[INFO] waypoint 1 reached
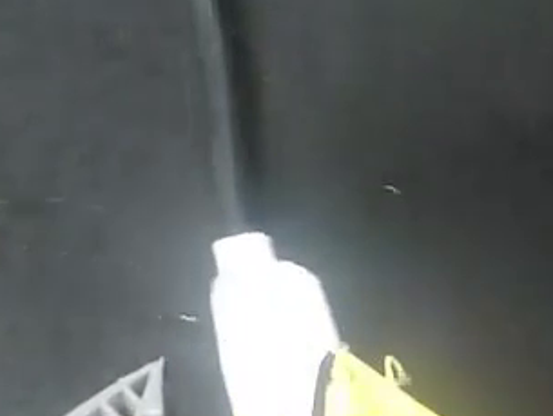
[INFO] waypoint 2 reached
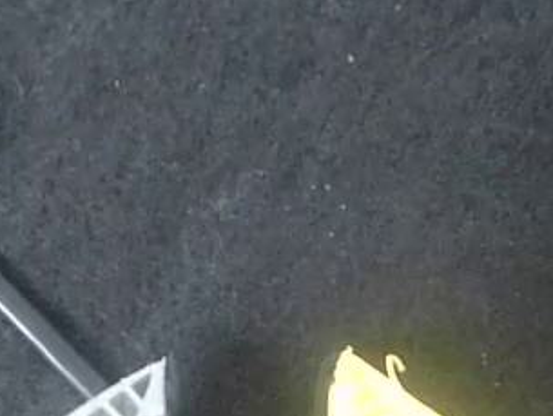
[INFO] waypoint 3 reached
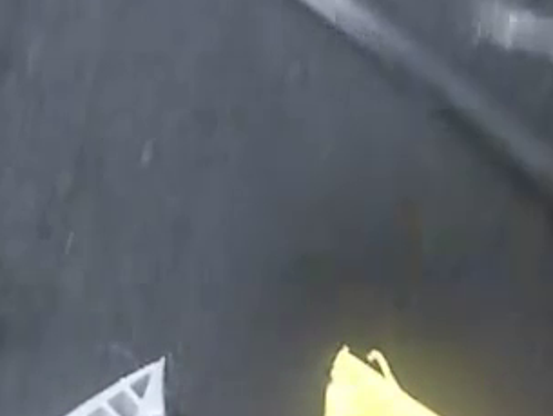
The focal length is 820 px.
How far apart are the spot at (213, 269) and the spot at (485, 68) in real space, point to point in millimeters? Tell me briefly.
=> approx 61 mm
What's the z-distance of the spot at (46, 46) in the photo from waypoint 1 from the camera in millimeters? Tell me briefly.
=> It's roughly 176 mm from the lens.
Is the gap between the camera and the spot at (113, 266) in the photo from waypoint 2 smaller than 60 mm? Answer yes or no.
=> No
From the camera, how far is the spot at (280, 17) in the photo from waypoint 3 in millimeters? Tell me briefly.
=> Close to 147 mm.
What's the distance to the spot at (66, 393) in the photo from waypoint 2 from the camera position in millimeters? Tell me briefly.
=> Close to 129 mm.
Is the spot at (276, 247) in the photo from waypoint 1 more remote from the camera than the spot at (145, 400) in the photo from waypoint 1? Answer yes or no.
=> Yes
